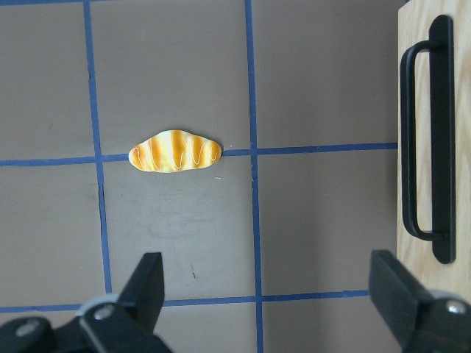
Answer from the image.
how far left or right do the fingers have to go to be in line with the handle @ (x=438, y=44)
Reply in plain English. The arm's lateral step to align the jaws with the handle @ (x=438, y=44) is 6.3 inches right.
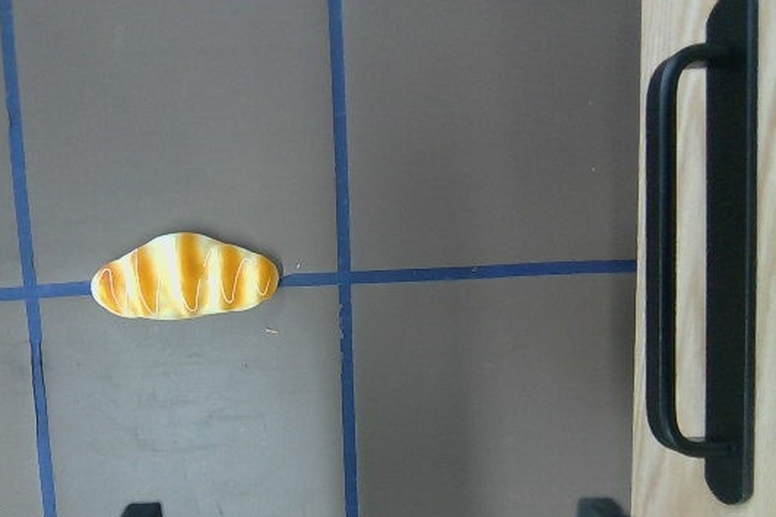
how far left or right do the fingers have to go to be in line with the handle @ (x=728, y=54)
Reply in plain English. The arm's lateral step to align the jaws with the handle @ (x=728, y=54) is 6.2 inches right.
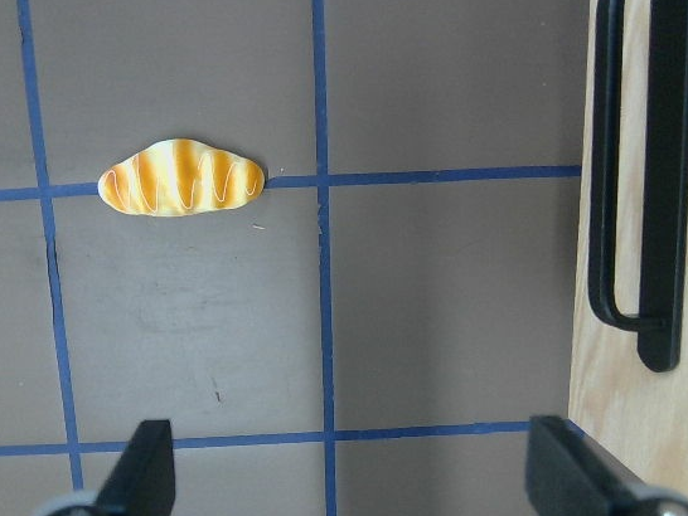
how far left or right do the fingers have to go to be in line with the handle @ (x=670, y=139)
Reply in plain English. The arm's lateral step to align the jaws with the handle @ (x=670, y=139) is 6.2 inches right.
